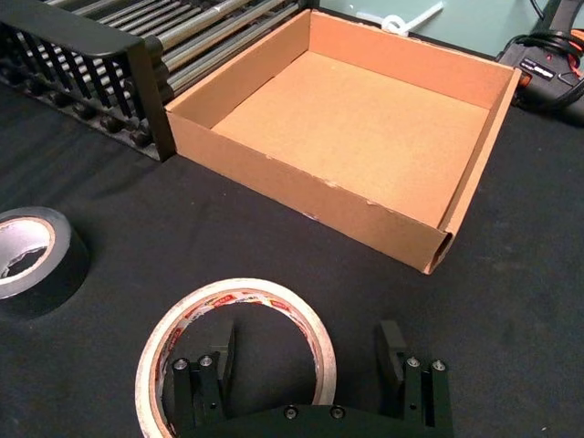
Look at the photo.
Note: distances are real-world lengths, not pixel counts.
est. distance the point at 108,113 to the point at 464,411 - 29.6 cm.
depth reading for the point at 226,287 - 19.3 cm.
the point at 453,22 depth (from camera) - 37.8 cm.
the point at 223,286 vs the point at 46,50 nearer - The point at 223,286.
the point at 108,113 rearward offset from the point at 464,411 - 10.3 cm.
the point at 223,286 / the point at 453,22 distance - 37.3 cm.
